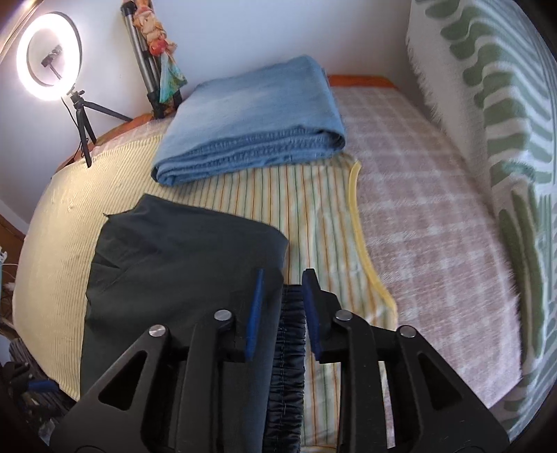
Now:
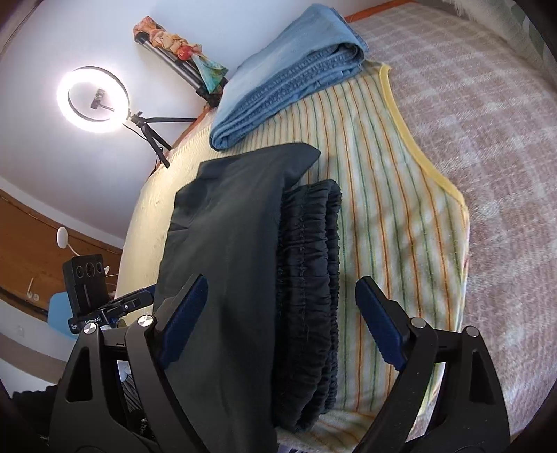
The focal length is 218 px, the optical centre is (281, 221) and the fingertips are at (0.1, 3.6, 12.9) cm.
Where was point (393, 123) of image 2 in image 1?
[352, 229]
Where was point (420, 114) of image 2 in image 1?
[375, 225]
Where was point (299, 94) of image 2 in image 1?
[267, 161]
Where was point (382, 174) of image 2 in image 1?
[336, 276]
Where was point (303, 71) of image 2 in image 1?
[281, 141]
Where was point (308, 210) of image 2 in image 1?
[288, 318]
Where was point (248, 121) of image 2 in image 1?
[204, 169]
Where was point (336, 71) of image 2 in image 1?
[312, 152]
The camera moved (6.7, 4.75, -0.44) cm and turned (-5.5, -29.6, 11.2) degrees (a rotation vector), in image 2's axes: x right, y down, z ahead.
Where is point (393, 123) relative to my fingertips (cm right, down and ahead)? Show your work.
Same point in image 1: (352, 229)
Lens distortion: too large to triangulate
Estimated depth ≈ 14.6 cm
Right of the camera ≈ 9.0 cm
Down from the camera ≈ -7.9 cm
From the fingertips = (right, down, depth) - fingertips = (9.0, -7.9, 14.6) - (0.1, 3.6, 12.9) = (8.9, -11.5, 1.7) cm
Between the fingers? no
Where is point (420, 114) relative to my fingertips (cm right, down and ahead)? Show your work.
Same point in image 1: (375, 225)
Lens distortion: too large to triangulate
Estimated depth ≈ 13.4 cm
Right of the camera ≈ 11.2 cm
Down from the camera ≈ -8.6 cm
From the fingertips = (right, down, depth) - fingertips = (11.2, -8.6, 13.4) - (0.1, 3.6, 12.9) = (11.1, -12.2, 0.5) cm
Between the fingers? no
